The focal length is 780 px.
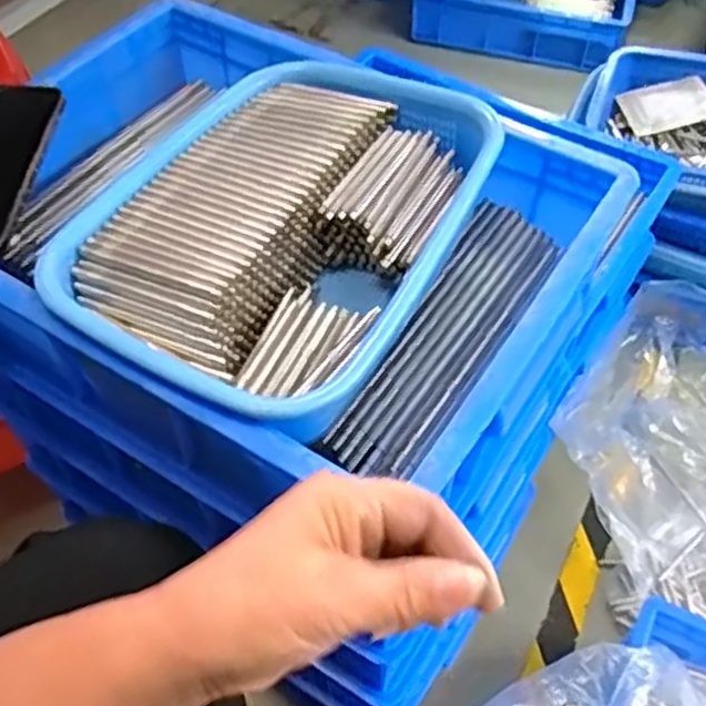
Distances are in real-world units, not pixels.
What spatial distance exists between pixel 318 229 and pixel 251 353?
4.12 inches

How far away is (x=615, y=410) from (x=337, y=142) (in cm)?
53.5

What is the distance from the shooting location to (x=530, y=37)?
4.811ft

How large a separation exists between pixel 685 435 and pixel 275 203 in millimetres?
649

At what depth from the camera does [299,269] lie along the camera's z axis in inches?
20.19

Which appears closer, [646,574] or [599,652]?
[599,652]

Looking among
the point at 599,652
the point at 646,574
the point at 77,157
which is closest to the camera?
the point at 77,157

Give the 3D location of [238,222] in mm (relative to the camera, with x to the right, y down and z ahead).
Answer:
(-70, -80, 481)

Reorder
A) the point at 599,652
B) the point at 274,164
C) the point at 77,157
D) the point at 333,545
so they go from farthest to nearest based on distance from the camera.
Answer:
the point at 599,652 > the point at 77,157 > the point at 274,164 > the point at 333,545

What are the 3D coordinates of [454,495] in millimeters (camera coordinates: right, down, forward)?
(61, 86, 467)

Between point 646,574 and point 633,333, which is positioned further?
point 633,333

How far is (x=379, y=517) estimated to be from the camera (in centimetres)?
29.6

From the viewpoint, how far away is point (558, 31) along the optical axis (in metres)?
1.45

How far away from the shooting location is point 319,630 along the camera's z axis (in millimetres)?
277

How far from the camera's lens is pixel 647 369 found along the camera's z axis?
0.95 m

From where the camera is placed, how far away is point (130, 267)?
1.504 feet

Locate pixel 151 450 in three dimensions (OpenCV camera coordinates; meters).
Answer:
(-0.129, 0.063, 0.504)

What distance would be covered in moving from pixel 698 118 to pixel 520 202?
1.811 ft

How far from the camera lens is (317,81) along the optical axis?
0.57 m

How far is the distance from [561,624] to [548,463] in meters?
0.18

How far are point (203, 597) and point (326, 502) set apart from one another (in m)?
0.06

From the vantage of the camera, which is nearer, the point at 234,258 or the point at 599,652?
the point at 234,258

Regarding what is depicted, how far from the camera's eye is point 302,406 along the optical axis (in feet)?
1.27
